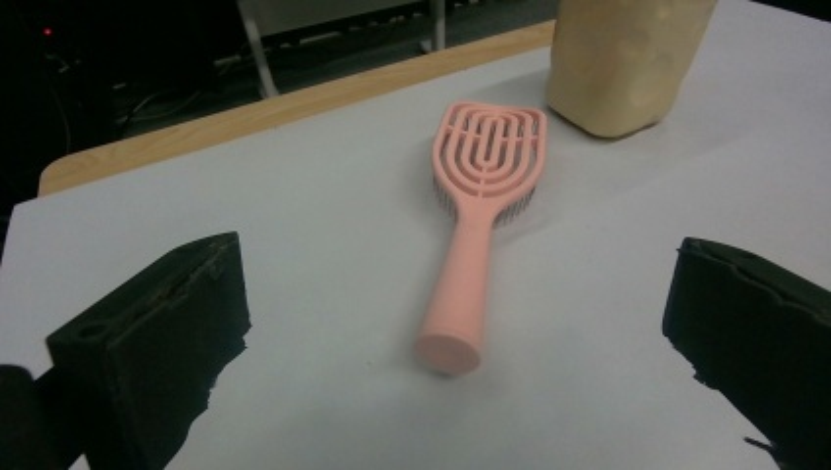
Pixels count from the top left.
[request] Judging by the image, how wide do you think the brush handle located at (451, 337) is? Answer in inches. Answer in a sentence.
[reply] The real-world width of the brush handle located at (451, 337) is close to 1.0 inches.
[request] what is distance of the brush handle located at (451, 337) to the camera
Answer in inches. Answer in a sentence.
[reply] From the viewpoint of this photo, the brush handle located at (451, 337) is 7.2 inches away.
